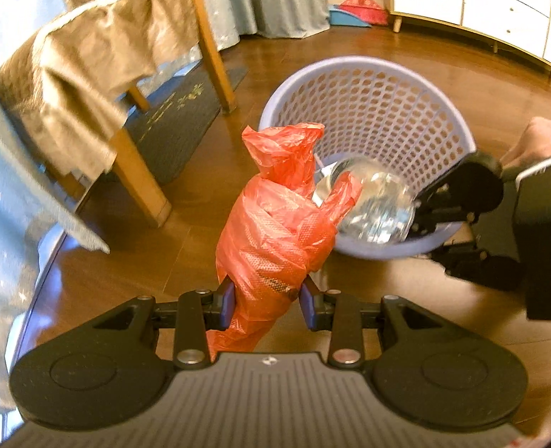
Q1. farther from camera: the point at (x=362, y=83) or the point at (x=412, y=245)?
A1. the point at (x=362, y=83)

Q2. Estimate the distance that separates the point at (x=302, y=362) and the orange bag at (x=276, y=232). Use centimetres.
A2. about 8.0 centimeters

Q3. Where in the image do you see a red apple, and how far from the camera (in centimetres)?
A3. I don't see any red apple in this image.

Q4. The point at (x=331, y=84) nearer to the lens than the point at (x=139, y=261)?
A4. yes

